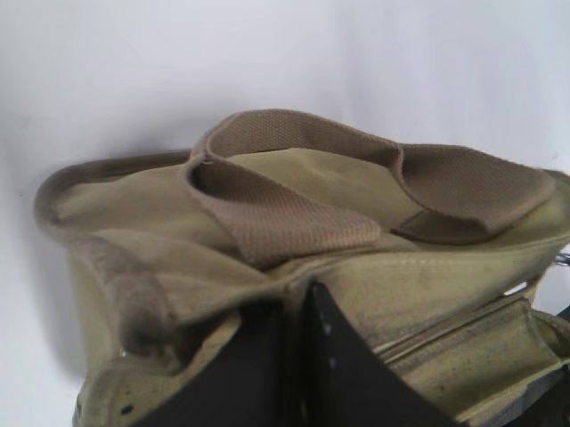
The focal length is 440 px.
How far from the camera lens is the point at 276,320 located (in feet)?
0.31

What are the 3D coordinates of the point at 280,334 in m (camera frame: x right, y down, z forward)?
(-0.001, 0.029, 0.094)

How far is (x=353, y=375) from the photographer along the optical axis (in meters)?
0.07

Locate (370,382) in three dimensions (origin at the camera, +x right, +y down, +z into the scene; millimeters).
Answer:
(14, 30, 72)

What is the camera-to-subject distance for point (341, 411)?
0.06 m

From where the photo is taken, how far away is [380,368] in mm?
78

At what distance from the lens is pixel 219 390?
0.230ft

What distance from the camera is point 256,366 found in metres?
0.08

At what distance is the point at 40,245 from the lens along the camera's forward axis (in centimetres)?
18.3

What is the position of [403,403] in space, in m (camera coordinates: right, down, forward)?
(0.017, 0.031, 0.066)

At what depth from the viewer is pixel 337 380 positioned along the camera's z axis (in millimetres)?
73

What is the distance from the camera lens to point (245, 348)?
8.4 cm
